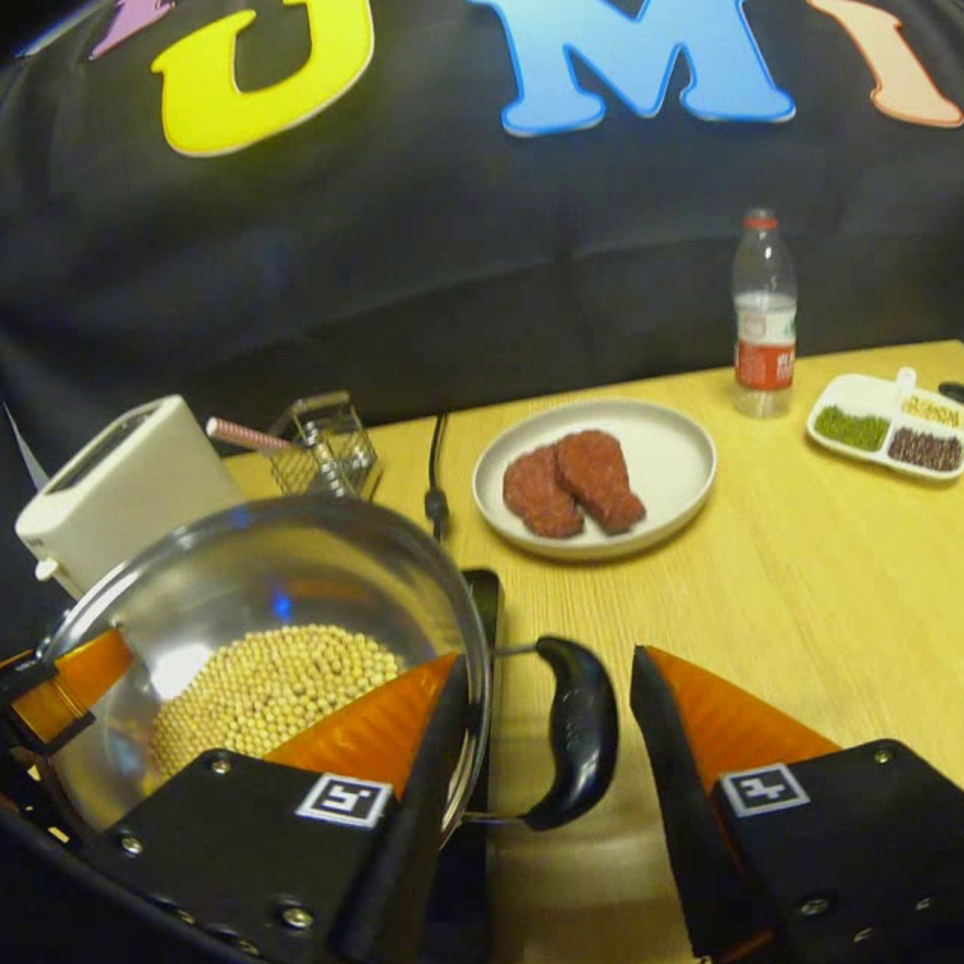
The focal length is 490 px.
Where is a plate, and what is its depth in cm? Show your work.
Position in the image: (664, 442)
Endpoints: (474, 479), (713, 479)
Size in the image = 713 - 474 = 239 px
Real size ~ 19.6 cm
Depth = focal length * real size / size in the image = 490 * 19.6 / 239 = 40.2 cm
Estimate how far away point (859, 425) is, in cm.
38.3
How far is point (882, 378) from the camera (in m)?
0.460
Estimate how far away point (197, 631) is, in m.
0.228
